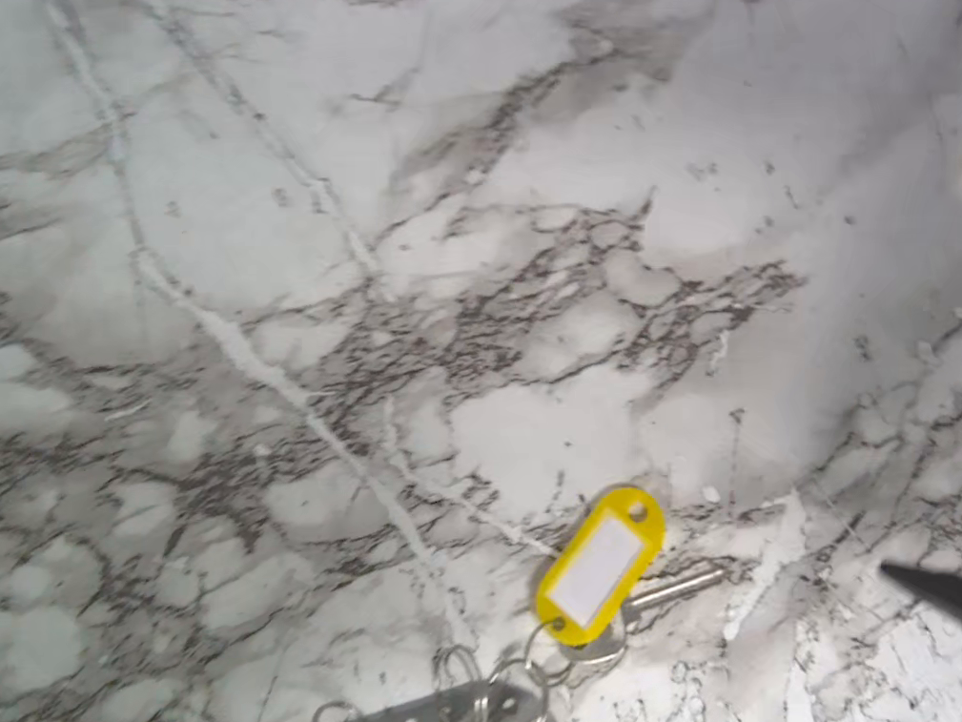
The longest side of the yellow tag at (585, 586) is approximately 4.9 centimeters.
